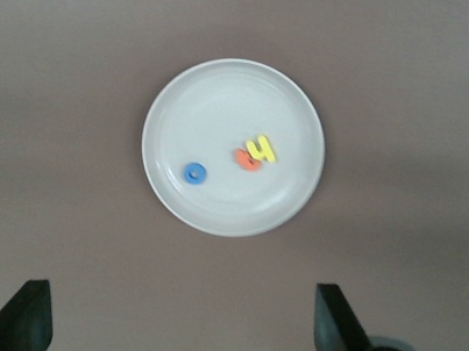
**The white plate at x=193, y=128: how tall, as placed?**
1.9 cm

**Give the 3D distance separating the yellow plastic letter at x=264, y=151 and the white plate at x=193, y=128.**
8.4 cm

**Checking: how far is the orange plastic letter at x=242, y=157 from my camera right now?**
50.9 cm

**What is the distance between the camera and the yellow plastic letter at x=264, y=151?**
50.4 cm

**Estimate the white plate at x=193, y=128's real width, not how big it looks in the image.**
19.9 cm

